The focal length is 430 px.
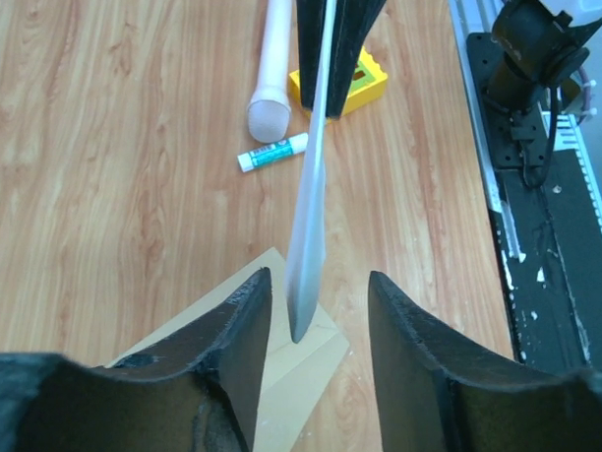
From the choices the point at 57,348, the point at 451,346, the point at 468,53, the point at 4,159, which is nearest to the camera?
the point at 451,346

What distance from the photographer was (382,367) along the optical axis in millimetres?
108

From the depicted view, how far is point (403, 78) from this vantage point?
53.0 centimetres

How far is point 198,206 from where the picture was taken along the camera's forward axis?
0.468m

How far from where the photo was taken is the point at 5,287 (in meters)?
0.438

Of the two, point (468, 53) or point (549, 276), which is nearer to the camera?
point (549, 276)

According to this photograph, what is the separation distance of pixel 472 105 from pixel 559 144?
0.112m

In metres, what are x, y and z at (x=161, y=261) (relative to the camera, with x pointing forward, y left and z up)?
(0.446, 0.143, -0.037)

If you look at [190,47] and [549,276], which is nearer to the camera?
[549,276]

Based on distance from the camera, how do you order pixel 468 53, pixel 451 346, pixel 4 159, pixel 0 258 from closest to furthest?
pixel 451 346 < pixel 0 258 < pixel 4 159 < pixel 468 53

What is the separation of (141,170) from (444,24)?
0.433 meters

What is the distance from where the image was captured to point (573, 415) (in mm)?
33

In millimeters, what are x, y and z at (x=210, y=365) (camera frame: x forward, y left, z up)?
(71, 15, -23)

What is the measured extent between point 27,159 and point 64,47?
0.161m

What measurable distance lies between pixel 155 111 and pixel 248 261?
21.9 centimetres

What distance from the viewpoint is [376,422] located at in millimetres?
387

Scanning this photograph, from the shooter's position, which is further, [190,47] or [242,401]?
[190,47]

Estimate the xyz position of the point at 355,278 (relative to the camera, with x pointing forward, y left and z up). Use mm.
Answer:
(437, -57, -54)

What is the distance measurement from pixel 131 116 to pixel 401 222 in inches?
13.28

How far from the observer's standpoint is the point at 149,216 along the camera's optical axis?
0.465m

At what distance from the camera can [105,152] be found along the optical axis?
494 mm

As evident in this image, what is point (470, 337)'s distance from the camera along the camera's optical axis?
1.357ft

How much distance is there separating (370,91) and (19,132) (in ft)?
1.342
